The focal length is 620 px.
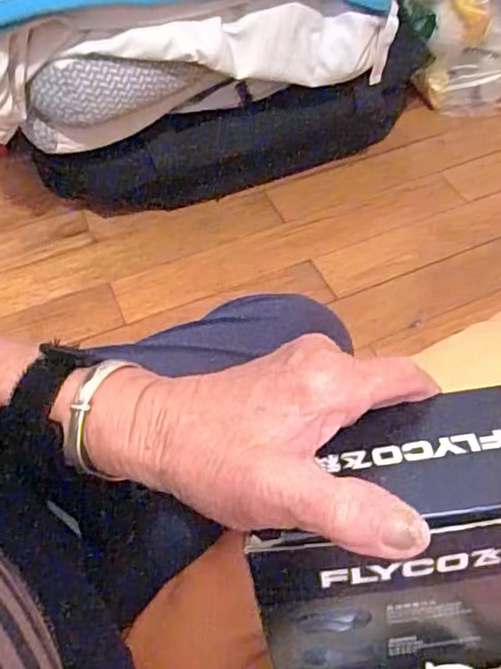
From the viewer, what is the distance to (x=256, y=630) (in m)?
0.398

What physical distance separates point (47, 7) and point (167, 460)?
0.623 metres

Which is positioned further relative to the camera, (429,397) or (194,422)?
(429,397)

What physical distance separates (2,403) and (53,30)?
583mm

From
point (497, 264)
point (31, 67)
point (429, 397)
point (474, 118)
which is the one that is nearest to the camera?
point (429, 397)

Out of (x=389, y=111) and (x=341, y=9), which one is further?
(x=389, y=111)

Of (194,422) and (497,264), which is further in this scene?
(497,264)

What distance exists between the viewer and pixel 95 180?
3.502ft

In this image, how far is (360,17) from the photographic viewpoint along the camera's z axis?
815mm

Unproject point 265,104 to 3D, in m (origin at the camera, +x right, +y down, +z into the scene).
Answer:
(0.023, -0.351, 0.930)

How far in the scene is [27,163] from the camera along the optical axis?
1.097 meters

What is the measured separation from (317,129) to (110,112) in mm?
357

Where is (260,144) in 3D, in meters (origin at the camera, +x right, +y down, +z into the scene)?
(0.016, -0.312, 1.003)

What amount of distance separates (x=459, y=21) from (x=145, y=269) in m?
0.705

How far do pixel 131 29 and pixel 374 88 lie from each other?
396 millimetres

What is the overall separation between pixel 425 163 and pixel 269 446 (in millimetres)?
948

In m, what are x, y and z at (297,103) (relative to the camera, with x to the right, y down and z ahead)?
(0.072, -0.357, 0.936)

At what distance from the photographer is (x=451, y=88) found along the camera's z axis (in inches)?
44.20

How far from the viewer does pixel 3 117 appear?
2.415 ft

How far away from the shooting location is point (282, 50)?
2.669 feet

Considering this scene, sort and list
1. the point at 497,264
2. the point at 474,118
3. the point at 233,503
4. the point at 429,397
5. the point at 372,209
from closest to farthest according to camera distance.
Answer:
the point at 233,503 < the point at 429,397 < the point at 497,264 < the point at 372,209 < the point at 474,118

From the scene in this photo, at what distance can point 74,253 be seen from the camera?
98.7 cm

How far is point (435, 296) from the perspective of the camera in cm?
90.1
